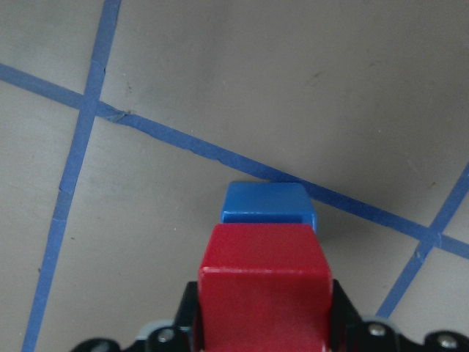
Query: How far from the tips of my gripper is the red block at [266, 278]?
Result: 2.9 cm.
